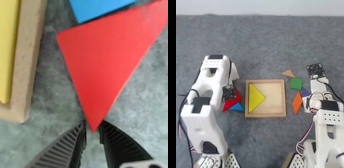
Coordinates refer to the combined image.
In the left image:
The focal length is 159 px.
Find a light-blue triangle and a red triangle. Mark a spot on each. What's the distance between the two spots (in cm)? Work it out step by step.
Light-blue triangle: at (98, 7), depth ≈ 7.7 cm
Red triangle: at (109, 59), depth ≈ 8.5 cm
Difference across the image ≈ 2.5 cm
Depth difference = 8.5 − 7.7 = 0.8 cm
Straight-line distance = √(difference across the image² + depth difference²) = √(2.5² + 0.8²) = 2.6 cm
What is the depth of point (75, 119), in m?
0.12
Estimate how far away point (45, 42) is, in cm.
9.3
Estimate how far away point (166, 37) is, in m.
0.09
